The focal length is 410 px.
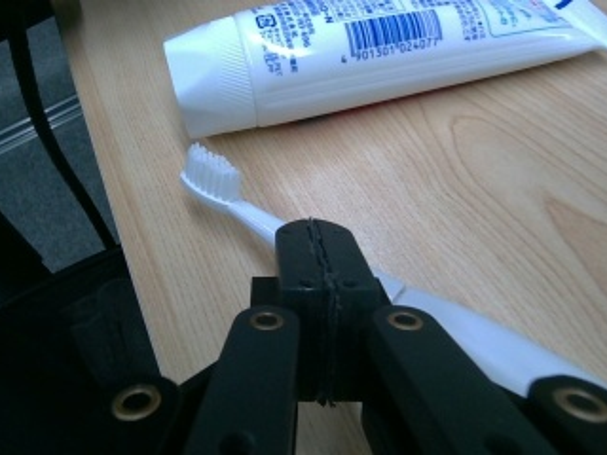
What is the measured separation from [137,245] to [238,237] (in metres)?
0.037

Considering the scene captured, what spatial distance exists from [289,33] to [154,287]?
93mm

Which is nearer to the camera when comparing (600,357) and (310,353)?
(310,353)

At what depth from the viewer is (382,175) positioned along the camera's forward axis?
0.471 ft

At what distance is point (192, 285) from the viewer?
132 millimetres

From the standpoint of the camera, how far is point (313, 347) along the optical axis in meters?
0.078

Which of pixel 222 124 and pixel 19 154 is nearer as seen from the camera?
pixel 222 124

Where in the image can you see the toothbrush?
[253, 215]

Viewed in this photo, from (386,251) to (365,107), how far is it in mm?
61

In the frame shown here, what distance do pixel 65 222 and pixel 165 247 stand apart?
905mm

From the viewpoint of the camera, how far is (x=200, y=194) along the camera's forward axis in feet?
0.466

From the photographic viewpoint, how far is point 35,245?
0.879 meters

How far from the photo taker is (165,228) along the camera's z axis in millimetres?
144

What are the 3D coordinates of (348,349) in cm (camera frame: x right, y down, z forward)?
(0.8, 2.3, 7.8)

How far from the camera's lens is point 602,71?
0.505 ft

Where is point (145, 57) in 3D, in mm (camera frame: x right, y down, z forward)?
(-76, -81, 192)

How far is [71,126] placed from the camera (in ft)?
3.298

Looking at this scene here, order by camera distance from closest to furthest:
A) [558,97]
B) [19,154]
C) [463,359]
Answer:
[463,359] < [558,97] < [19,154]
